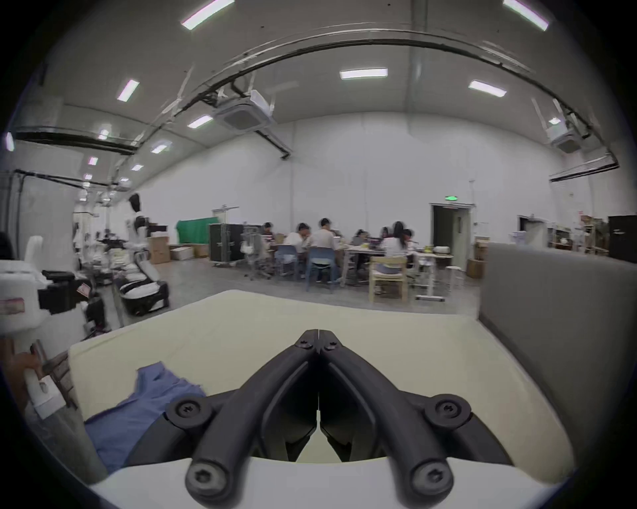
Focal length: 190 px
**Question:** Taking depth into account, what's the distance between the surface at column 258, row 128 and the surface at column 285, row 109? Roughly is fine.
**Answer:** Estimated: 3.1 metres.

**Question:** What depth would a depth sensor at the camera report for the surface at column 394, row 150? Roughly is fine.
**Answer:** Maybe 5.3 metres.

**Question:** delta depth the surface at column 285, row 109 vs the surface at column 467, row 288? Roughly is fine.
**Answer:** Depth difference is 1.9 metres.

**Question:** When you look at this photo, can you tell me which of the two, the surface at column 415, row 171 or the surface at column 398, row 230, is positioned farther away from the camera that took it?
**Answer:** The surface at column 415, row 171 is further away.

